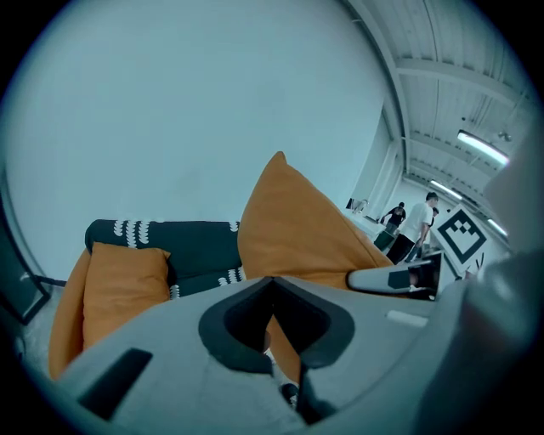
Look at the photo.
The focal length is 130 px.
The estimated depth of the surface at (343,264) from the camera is fifteen centimetres.
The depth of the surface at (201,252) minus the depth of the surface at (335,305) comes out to fifty-six centimetres.
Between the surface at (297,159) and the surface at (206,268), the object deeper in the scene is the surface at (297,159).
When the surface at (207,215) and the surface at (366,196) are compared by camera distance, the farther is the surface at (366,196).
